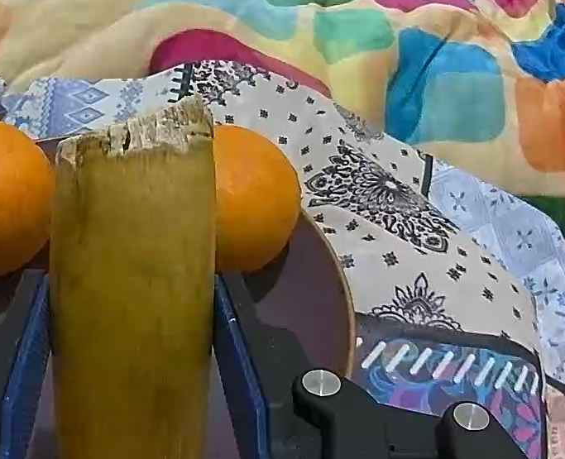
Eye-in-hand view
Which sits closer to the camera, the surface at (547, 305) or the plain orange at (253, 198), in this frame? The plain orange at (253, 198).
How far off is the surface at (339, 43) from whoever took this picture? 437mm.
Which is farther away in this picture, the surface at (15, 78) or the dark round plate at (307, 302)? The surface at (15, 78).
Let me check the distance from the dark round plate at (307, 302) to the plain orange at (253, 198). 45mm.
Is the surface at (162, 31) at a shallower depth than the surface at (219, 342)? (yes/no) No.
Give me the depth of the surface at (183, 316). 102mm.
Please determine how far apart the surface at (162, 31) and the surface at (15, 78) are. 141mm.
How far from the camera would you say the surface at (192, 54) is? 351mm.
